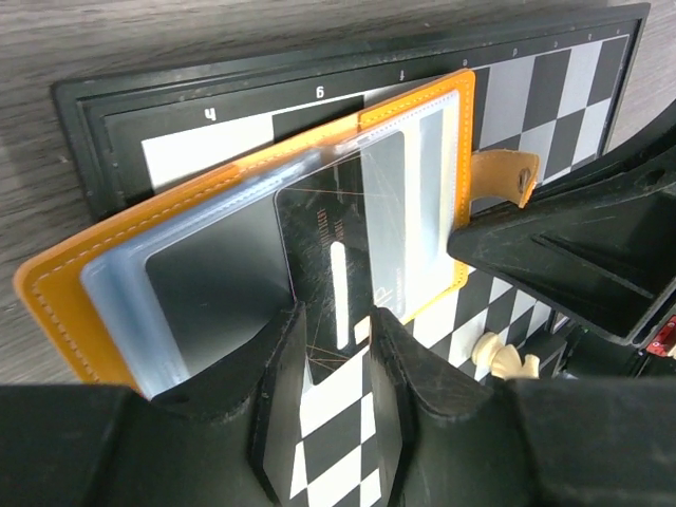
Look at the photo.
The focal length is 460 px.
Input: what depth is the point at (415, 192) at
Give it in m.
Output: That's 0.170m.
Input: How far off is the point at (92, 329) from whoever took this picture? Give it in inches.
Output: I'd estimate 4.2in.
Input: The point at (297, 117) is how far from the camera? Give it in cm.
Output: Depth: 13.3cm.
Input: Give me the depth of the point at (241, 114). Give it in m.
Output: Somewhere near 0.121m.
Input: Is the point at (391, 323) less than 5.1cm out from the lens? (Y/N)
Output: N
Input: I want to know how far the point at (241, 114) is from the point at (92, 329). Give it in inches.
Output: 2.6in
